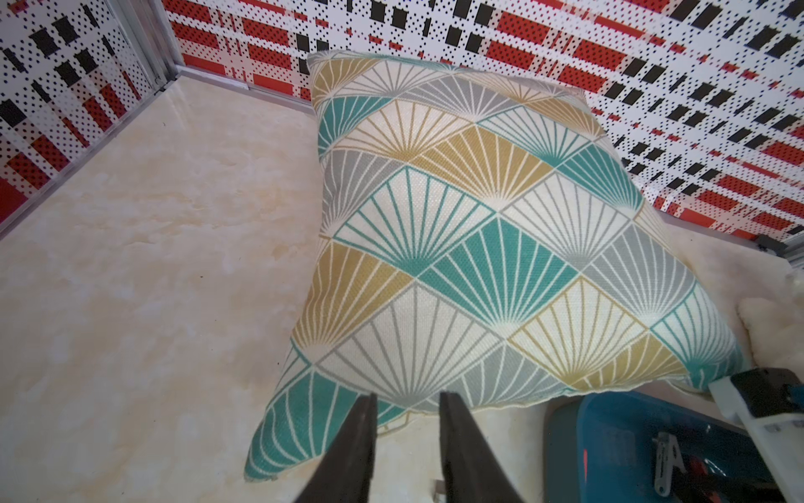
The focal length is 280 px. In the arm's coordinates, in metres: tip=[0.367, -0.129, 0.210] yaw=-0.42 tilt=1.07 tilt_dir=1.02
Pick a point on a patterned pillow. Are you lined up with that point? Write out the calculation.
Patterned pillow: pixel (457, 239)
Spot straight below the gripper: (355, 435)
Offset right in the picture ≈ 0.045 m
Offset up in the picture ≈ 0.100 m
Picture right, in the arm's axes = (cos(yaw), sin(yaw)) = (cos(-0.42), sin(-0.42)) = (0.913, -0.408)
Picture up, in the arm's axes = (-sin(yaw), cos(yaw)) = (0.408, 0.913)
Move = offset right · picture right + offset up · picture up = 0.045 · (0.913, -0.408) + 0.100 · (0.408, 0.913) = (0.082, 0.073) m
New position = tip + move = (0.367, -0.129) + (0.082, 0.073) = (0.449, -0.056) m
Distance to move = √(0.082² + 0.073²) = 0.110 m
Lined up (within 0.02 m)? 0.110 ≥ 0.02, so no
